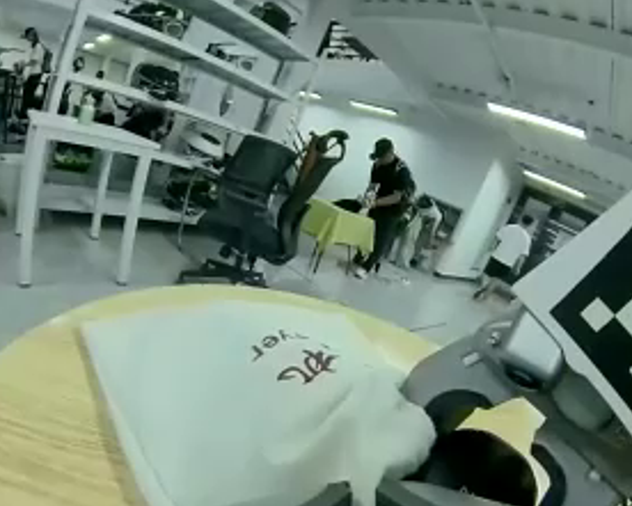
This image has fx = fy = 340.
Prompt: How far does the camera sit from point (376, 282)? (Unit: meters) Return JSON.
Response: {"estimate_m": 3.959}

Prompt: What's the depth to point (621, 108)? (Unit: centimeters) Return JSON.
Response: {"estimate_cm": 291.9}

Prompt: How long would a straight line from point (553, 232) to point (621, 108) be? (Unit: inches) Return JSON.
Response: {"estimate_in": 112.6}

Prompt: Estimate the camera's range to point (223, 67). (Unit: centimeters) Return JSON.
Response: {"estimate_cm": 263.0}

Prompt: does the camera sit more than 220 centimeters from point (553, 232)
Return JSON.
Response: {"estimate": true}

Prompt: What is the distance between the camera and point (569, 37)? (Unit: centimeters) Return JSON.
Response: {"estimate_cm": 228.2}

